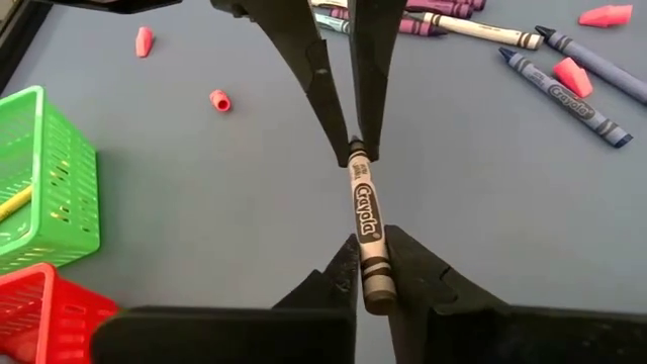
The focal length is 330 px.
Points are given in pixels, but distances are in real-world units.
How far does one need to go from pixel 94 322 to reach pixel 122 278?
36mm

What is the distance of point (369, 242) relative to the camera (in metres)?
0.093

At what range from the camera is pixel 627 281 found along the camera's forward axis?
15.6 cm

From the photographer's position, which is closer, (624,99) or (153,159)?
(624,99)

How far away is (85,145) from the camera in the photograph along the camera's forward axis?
0.239 meters

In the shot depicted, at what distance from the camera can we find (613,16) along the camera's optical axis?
8.03 inches

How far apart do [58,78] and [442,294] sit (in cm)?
38.0

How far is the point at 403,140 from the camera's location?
8.20 inches

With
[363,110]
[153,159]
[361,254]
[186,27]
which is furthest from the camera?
[186,27]

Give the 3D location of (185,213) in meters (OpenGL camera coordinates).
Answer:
(-0.094, -0.019, -0.218)

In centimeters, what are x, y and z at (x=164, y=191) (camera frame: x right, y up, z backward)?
(-11.4, -0.4, -22.8)

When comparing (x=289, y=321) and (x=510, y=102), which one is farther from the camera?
(x=510, y=102)

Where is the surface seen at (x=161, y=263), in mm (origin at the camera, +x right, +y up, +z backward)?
(-105, -50, -207)

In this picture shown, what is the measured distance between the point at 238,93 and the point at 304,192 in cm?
10.2

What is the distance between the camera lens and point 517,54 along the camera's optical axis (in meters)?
0.208

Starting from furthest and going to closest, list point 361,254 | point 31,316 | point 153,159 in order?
point 153,159, point 31,316, point 361,254

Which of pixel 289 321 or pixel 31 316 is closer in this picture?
pixel 289 321

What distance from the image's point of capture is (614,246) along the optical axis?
0.534 ft

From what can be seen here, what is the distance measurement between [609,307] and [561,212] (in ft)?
0.159

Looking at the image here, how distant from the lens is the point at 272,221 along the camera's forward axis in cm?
20.4

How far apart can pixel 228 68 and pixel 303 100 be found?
0.249ft

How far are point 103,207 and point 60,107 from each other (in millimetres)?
123

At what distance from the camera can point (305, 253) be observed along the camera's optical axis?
19.2cm
